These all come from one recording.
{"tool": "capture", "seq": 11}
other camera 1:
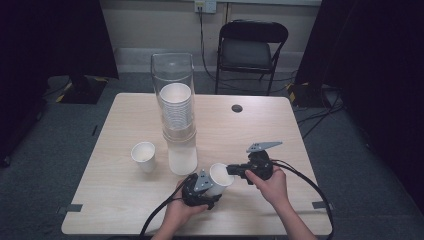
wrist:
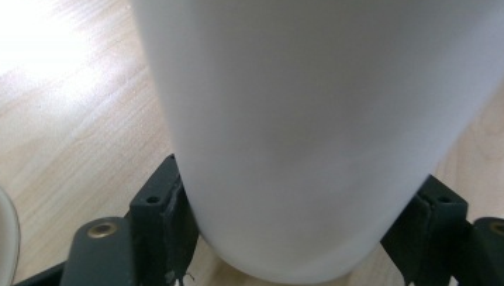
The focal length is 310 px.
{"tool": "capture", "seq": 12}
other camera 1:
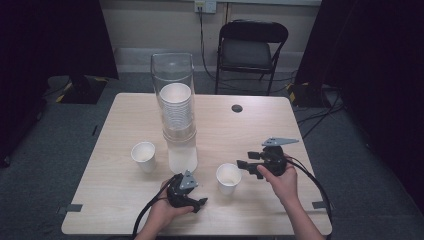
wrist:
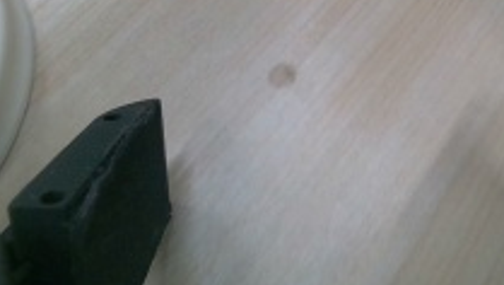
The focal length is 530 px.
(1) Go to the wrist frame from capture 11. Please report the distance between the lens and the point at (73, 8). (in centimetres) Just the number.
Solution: 19.8
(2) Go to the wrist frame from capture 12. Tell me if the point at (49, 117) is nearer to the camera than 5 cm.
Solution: no
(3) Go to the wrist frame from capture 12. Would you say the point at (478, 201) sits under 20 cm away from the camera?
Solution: yes
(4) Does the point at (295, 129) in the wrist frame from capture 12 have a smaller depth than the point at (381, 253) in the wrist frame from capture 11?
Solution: no
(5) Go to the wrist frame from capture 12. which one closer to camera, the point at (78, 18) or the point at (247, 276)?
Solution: point at (247, 276)
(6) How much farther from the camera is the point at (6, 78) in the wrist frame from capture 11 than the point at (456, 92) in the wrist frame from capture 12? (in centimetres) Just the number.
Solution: 5.0
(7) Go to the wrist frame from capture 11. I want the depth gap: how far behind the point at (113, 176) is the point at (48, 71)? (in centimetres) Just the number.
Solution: 4.0
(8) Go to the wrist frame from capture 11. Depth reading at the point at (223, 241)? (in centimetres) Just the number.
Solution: 7.0
